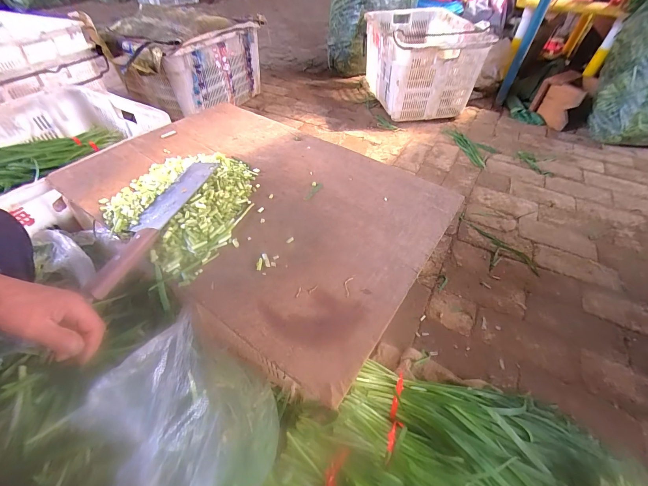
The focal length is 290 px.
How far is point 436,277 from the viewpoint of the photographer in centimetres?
87.2

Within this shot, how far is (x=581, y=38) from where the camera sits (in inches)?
75.10

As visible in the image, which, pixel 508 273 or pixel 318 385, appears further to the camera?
pixel 508 273

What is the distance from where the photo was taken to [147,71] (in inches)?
47.22

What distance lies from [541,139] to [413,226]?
1.370 metres

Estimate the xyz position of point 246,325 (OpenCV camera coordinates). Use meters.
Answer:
(-0.099, 0.105, 0.368)

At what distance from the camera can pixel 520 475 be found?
18.75 inches

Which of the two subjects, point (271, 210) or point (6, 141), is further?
point (6, 141)

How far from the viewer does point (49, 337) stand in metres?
0.341

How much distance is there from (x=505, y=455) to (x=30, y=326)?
715mm

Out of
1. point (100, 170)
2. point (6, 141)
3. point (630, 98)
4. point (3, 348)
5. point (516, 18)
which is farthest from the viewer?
point (516, 18)

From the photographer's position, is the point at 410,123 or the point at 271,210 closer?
the point at 271,210

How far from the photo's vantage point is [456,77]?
1.328 metres

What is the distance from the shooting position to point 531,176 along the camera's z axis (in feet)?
3.939

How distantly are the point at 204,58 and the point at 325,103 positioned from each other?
0.674 meters

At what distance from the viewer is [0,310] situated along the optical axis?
0.323 metres

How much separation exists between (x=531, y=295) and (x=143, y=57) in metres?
1.689

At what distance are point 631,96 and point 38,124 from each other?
221.1cm

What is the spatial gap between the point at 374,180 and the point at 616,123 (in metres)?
1.452

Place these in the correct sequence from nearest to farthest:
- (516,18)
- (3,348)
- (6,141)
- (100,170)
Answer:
1. (3,348)
2. (100,170)
3. (6,141)
4. (516,18)

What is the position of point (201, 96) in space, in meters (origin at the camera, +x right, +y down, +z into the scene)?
(-0.598, -0.715, 1.412)

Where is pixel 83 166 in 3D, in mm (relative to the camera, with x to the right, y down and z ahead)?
(-495, -157, 594)

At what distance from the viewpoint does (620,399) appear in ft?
2.161
